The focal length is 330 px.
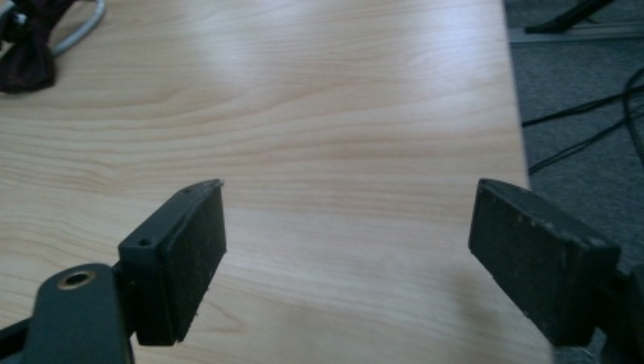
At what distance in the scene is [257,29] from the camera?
0.24 m

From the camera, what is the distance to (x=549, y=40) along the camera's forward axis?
110.8 centimetres

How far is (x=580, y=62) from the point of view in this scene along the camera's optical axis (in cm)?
102.3

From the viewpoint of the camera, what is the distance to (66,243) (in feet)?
0.54

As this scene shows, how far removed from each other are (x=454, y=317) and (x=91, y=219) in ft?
0.58

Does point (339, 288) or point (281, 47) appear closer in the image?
point (339, 288)

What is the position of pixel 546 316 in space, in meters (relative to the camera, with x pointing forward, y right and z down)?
(0.069, 0.047, 0.028)

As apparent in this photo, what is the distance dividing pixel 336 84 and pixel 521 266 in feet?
0.47

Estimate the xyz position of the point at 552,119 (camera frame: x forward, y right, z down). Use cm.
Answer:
(94.4, 66.8, -18.5)

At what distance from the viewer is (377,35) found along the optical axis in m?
0.21

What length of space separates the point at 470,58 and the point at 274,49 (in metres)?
0.12

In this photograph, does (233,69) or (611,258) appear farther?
(233,69)

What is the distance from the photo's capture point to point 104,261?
153 mm

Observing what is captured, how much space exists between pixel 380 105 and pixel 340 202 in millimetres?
61

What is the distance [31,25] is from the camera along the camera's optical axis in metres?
0.26

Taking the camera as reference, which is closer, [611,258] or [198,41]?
[611,258]

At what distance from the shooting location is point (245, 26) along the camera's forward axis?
0.25 m
